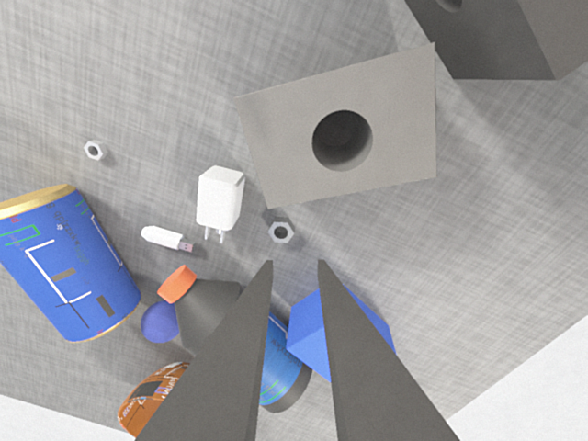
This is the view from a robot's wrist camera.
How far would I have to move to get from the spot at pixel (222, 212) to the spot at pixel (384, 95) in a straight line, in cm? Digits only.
13.0
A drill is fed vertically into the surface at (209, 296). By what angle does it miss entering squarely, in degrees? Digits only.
73
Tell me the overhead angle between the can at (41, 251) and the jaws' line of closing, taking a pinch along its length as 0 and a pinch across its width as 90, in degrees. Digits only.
77
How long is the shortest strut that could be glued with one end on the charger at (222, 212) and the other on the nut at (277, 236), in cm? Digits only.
2.7
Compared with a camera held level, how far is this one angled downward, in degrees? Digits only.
62
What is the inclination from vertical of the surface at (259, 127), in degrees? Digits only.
90
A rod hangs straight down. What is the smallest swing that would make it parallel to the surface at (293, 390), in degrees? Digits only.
52
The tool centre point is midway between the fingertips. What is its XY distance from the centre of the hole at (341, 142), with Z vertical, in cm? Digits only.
5.4
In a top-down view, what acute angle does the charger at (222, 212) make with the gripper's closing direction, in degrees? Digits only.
76
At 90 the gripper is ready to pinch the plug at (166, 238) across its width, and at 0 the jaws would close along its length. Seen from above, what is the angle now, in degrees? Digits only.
18
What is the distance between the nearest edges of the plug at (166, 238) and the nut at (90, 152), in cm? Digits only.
6.4
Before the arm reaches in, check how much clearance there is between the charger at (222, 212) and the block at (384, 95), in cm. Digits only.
2.7
